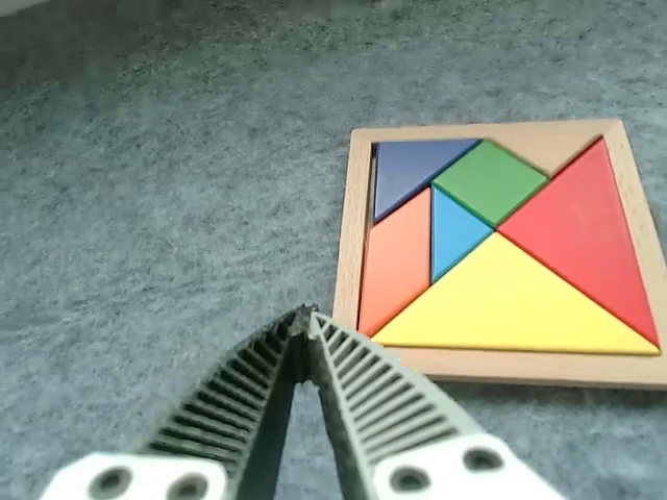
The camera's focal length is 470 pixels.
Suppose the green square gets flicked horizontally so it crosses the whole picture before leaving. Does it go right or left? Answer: Left.
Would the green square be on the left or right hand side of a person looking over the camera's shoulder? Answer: Right.
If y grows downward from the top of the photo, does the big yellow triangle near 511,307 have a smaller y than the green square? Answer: No.
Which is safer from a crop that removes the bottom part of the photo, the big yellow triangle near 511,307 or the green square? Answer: The green square.
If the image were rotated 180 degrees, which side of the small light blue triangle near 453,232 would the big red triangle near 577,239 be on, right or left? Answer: Left.
